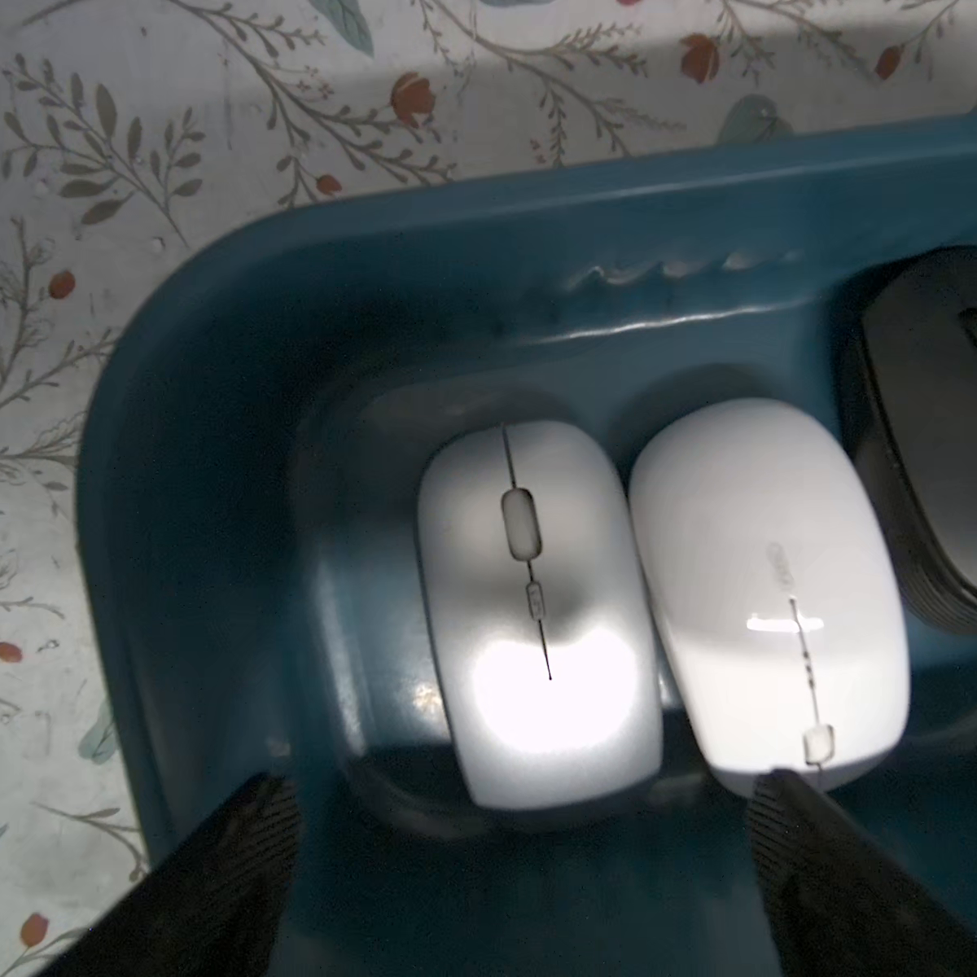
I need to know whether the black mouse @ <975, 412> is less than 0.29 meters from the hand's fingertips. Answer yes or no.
Yes
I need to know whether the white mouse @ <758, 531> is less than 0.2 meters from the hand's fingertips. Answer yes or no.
Yes
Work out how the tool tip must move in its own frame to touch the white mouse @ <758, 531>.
Right by 0.058 meters; up by 0.021 meters; forward by 0.049 meters
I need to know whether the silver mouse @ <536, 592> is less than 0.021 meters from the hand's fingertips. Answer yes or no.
No
